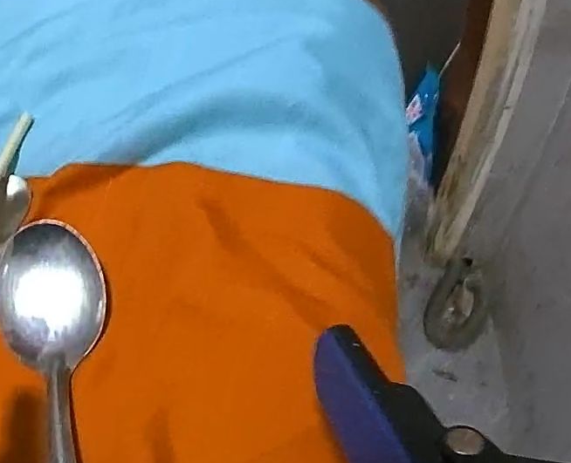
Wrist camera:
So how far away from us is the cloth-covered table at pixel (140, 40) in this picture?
Estimated at 22.5 cm.

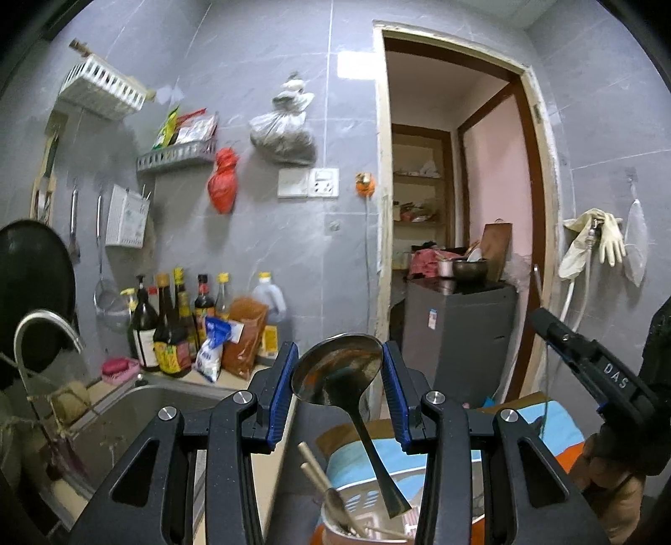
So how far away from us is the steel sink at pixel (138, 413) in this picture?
Estimated at 43.6 cm.

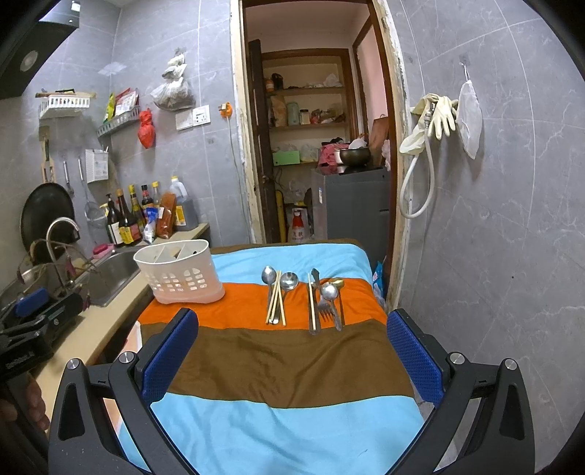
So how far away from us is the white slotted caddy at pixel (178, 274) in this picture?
Estimated at 41.3 cm.

